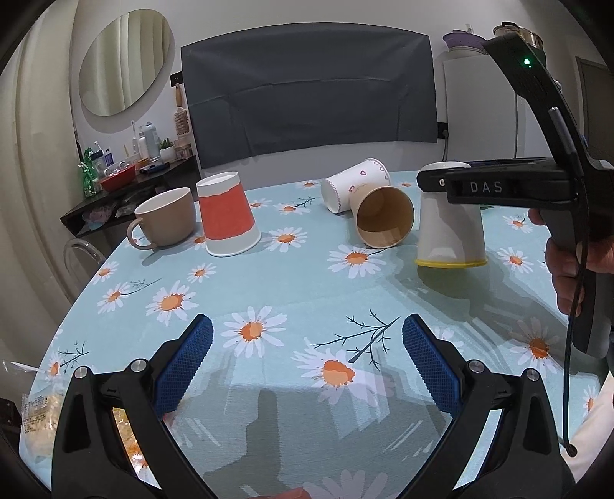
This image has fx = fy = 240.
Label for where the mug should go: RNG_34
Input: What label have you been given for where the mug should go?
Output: RNG_34
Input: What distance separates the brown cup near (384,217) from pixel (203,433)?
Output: about 30.2 cm
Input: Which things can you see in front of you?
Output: I can see a mug with a handle, a cup with a red band, a cup with a heart pattern, a brown cup, a white cup with a yellow rim, and a black gripper.
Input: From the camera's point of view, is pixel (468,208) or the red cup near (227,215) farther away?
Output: the red cup near (227,215)
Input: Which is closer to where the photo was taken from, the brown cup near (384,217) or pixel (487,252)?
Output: pixel (487,252)
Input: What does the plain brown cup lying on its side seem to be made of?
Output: It seems to be made of paper or thin cardboard.
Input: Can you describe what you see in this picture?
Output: I see a table with a daisy-patterned cloth holding a mug and several cups, with a black gripper on the right at one of the cups and a shelf and covered screen in the background.
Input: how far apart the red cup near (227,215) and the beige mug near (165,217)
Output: about 11.0 cm
